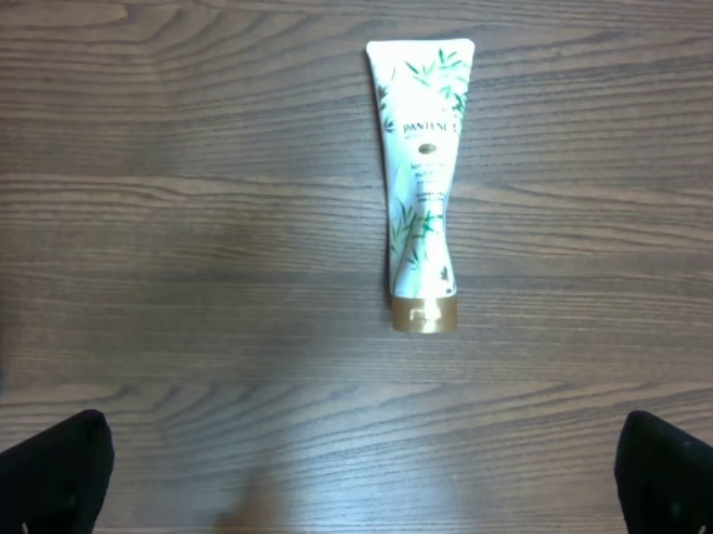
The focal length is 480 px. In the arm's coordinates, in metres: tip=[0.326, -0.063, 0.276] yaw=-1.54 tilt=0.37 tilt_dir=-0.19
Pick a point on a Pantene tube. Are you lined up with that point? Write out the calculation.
Pantene tube: at (421, 67)
Where the gripper would land: (321, 277)
Gap right in the image ≈ 0.069 m
Gap up in the image ≈ 0.154 m
Image right, in the arm's axes = (cos(yaw), sin(yaw)) = (cos(-1.54), sin(-1.54)) = (0.031, -1.000)
Image up, in the arm's axes = (-sin(yaw), cos(yaw)) = (1.000, 0.031)
Move = gap right × image right + gap up × image up = 0.069 × (0.031, -1.000) + 0.154 × (1.000, 0.031) = (0.156, -0.064) m
Goal = tip + move = (0.326, -0.063) + (0.156, -0.064) = (0.482, -0.127) m
Distance to move = √(0.156² + (-0.064)²) = 0.169 m
Lined up (within 0.02 m)? 0.169 ≥ 0.02, so no
